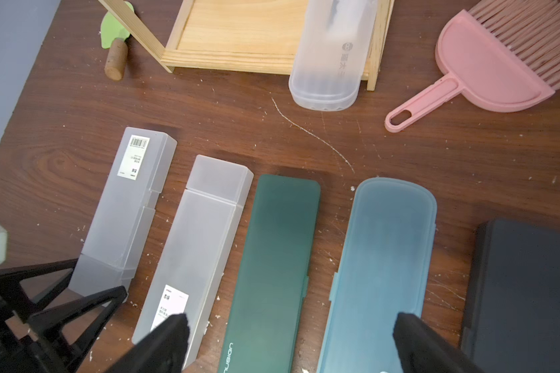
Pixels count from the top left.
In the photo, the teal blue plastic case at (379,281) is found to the right of the gripper.
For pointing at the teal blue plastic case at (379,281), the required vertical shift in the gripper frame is down.
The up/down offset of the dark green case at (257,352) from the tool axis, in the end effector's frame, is 13.0 centimeters down.
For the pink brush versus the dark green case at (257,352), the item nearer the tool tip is the dark green case.
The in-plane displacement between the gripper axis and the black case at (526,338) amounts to 18.6 centimeters to the right and 7.6 centimeters down.
